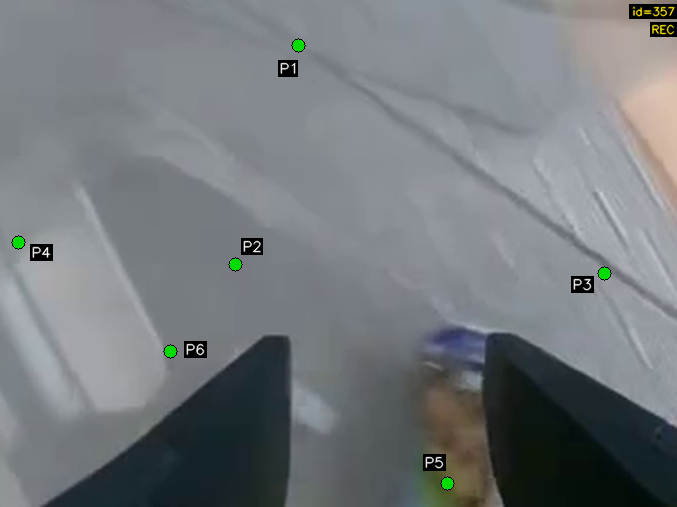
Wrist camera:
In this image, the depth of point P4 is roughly 23.4 cm.
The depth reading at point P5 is 23.9 cm.
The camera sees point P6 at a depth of 23.6 cm.
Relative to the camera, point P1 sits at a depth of 26.5 cm.
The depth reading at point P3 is 26.9 cm.
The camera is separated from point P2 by 24.6 cm.
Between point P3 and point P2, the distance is 13.5 cm.
